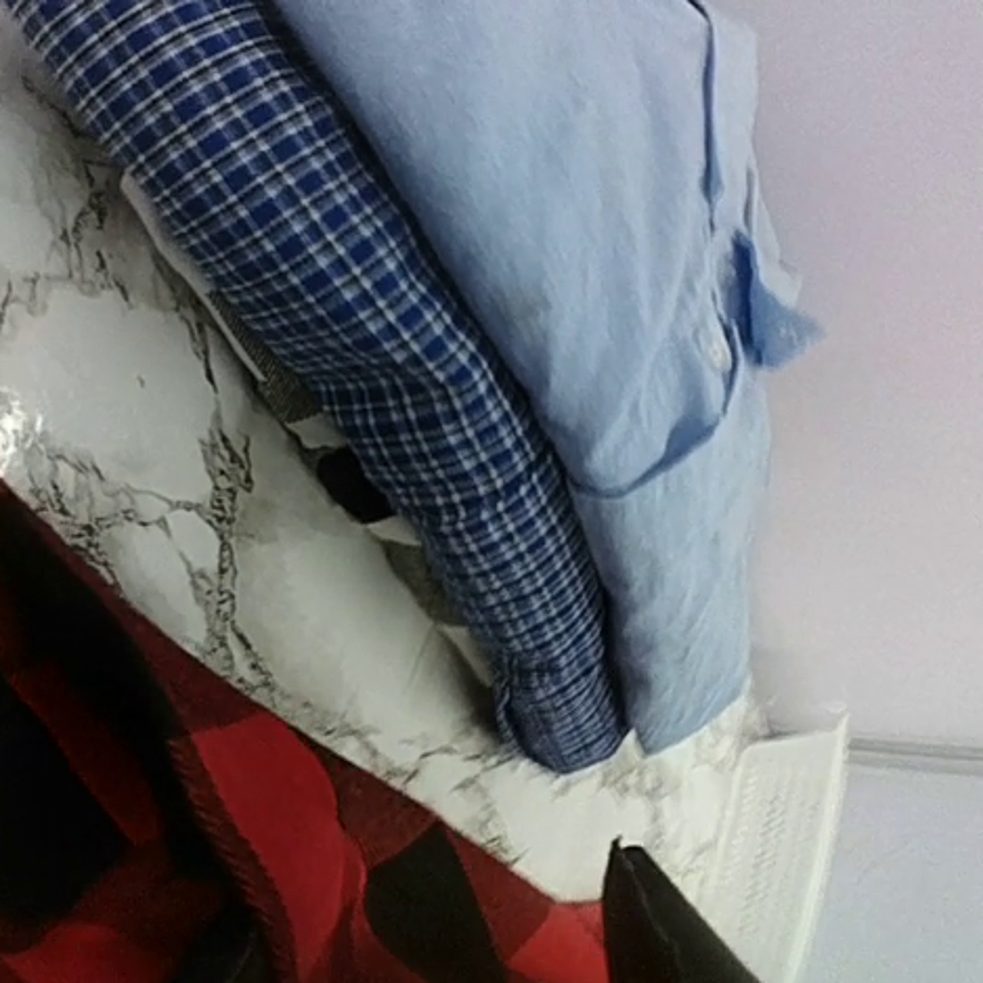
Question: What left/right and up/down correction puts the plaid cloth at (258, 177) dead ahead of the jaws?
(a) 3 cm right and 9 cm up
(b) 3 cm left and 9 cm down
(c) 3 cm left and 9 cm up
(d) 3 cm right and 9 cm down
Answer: c

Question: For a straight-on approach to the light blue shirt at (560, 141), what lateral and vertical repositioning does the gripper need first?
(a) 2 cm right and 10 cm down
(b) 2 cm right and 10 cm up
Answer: b

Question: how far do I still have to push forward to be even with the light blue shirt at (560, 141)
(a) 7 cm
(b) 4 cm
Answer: a

